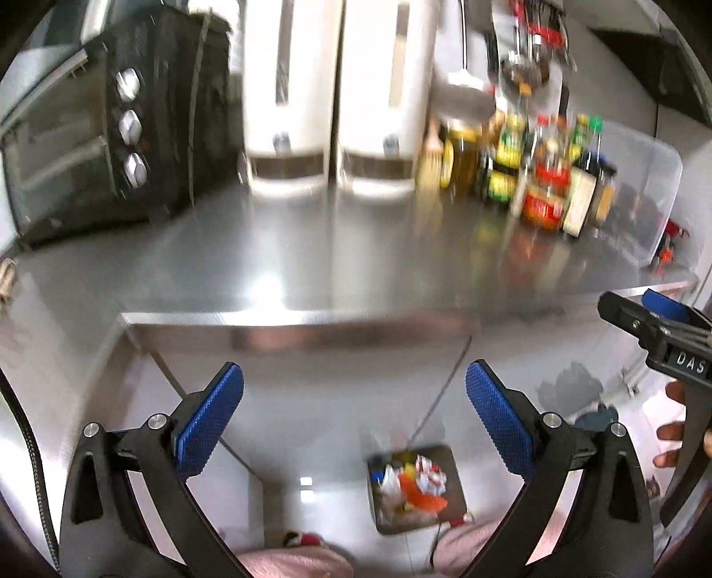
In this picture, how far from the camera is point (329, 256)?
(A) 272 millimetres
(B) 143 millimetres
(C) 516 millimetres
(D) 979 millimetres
A
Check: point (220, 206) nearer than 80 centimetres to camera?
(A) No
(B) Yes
B
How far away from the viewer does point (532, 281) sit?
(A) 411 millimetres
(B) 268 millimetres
B
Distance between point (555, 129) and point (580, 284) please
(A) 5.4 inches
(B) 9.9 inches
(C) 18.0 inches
C
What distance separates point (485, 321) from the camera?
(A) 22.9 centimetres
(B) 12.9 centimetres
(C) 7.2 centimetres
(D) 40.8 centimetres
A
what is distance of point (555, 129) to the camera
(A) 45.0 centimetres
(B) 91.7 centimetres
A
